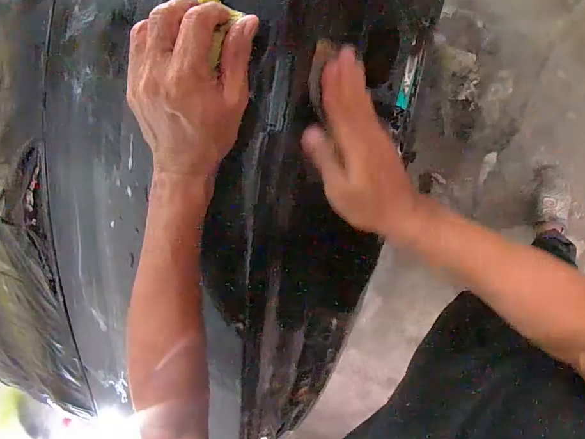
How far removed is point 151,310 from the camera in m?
0.31

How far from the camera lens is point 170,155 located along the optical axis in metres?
0.29

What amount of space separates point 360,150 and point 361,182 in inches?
1.10

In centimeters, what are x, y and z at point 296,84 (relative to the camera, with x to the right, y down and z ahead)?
(-0.1, -11.0, 31.6)

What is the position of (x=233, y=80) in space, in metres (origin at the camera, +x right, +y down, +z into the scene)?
(-0.048, -0.097, 0.272)

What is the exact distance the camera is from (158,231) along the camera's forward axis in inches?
11.89

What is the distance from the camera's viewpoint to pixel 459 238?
1.045ft

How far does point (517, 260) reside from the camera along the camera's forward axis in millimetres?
291

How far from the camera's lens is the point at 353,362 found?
1.88 metres

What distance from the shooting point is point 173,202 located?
294 mm

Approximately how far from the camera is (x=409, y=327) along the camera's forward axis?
149.0 cm

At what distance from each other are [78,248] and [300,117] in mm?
366

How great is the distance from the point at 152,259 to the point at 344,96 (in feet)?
0.71

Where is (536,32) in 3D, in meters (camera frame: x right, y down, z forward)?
(0.666, -0.576, 0.904)

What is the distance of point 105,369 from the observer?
1.959 feet
